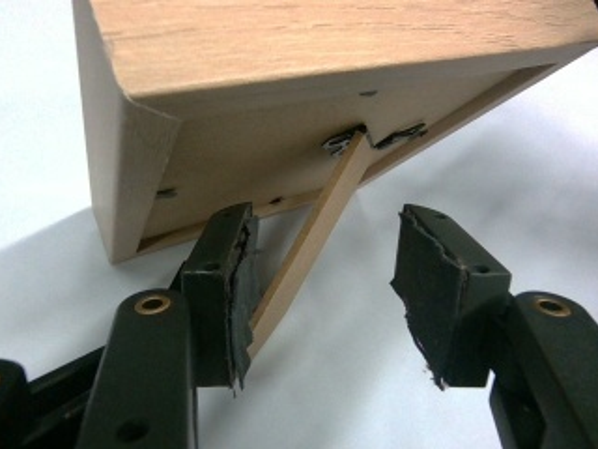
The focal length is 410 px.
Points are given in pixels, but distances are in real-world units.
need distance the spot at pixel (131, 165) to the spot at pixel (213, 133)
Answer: roughly 1.7 cm
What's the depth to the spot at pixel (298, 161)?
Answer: roughly 11.3 cm
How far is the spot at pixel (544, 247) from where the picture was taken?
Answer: roughly 21.9 cm
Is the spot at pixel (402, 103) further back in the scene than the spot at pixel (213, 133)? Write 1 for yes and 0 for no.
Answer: 1
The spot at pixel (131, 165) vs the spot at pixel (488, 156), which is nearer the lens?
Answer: the spot at pixel (131, 165)
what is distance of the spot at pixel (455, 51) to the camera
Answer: roughly 7.6 cm
